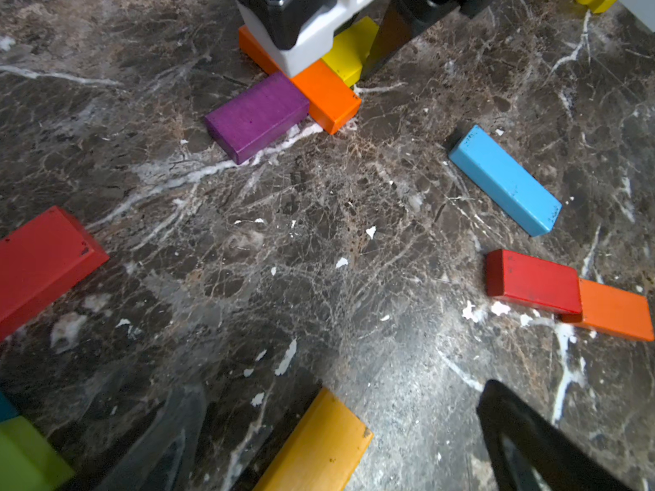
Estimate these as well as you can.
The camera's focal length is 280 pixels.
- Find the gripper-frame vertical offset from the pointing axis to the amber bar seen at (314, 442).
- Down 49 millimetres
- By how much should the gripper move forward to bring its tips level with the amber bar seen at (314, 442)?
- Around 12 millimetres
